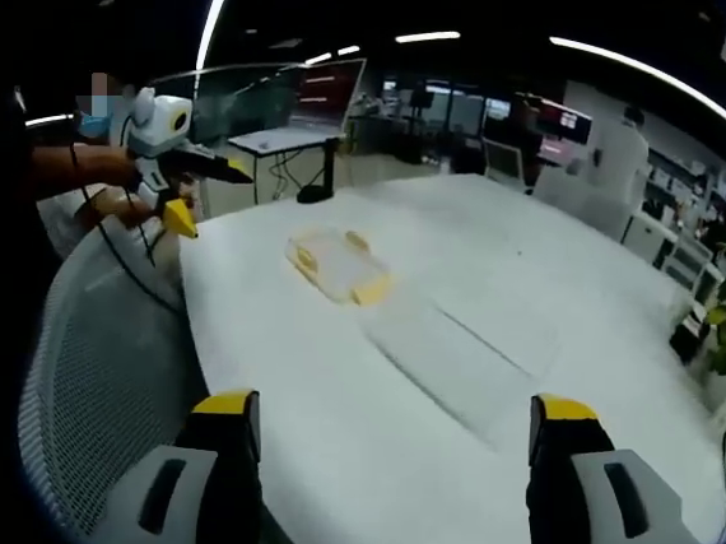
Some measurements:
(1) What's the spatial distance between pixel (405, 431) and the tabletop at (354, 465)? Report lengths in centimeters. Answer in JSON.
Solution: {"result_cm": 5.7}
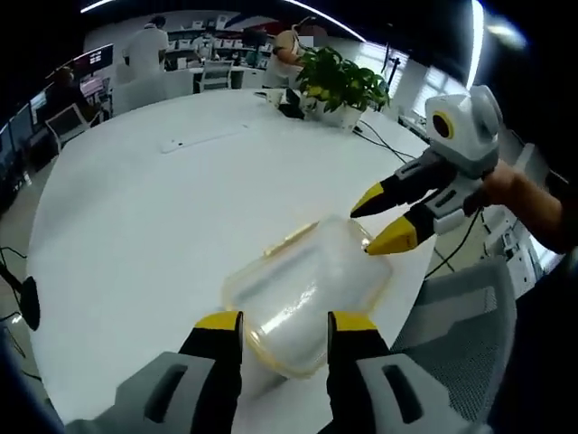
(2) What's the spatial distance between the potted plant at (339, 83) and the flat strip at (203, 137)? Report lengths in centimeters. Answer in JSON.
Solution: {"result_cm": 50.3}
